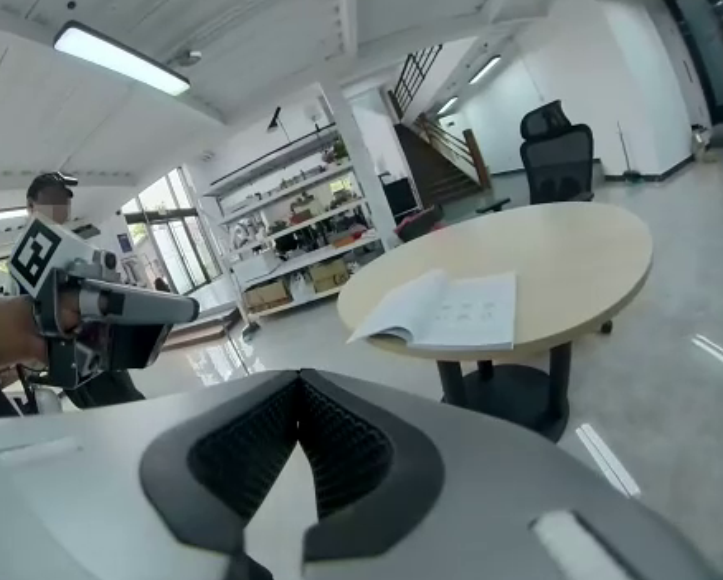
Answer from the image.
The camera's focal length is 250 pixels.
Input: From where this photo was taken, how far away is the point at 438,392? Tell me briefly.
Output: Maybe 1.3 m.
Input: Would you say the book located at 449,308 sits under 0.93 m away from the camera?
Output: Yes.
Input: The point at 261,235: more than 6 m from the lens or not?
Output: No.
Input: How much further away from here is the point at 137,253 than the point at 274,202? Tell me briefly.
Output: The point at 137,253 is farther by 1.6 m.
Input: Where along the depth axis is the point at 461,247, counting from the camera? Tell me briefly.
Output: Roughly 0.9 m.
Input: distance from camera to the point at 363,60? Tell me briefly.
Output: Approximately 2.4 m.
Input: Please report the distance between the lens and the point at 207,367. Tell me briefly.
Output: 2.3 m or so.
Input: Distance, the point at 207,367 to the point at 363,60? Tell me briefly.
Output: approx 4.1 m
